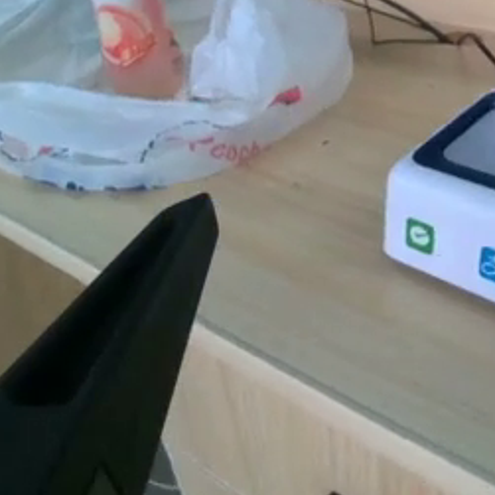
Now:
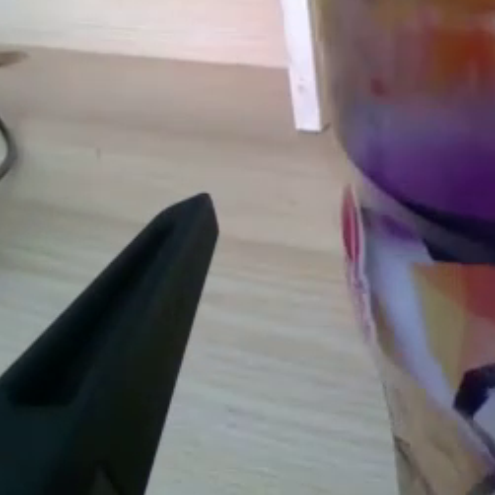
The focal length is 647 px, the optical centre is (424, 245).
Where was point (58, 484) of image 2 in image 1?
on the gripper
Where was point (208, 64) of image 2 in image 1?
out of view
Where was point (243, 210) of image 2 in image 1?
out of view
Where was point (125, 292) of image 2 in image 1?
on the gripper
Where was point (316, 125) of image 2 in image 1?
out of view
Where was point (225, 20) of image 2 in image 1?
out of view
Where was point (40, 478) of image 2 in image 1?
on the gripper
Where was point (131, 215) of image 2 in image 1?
out of view
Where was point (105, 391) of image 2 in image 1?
on the gripper
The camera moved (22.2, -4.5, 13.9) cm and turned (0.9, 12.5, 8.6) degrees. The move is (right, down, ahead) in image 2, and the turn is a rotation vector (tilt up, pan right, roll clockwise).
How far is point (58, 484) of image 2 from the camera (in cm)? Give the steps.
Same point in image 1: it moves with the camera, so can't triangulate
Depth ~ 6.7 cm
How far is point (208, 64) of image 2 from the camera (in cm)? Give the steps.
Same point in image 1: out of view, so can't triangulate
Depth ~ 51.9 cm
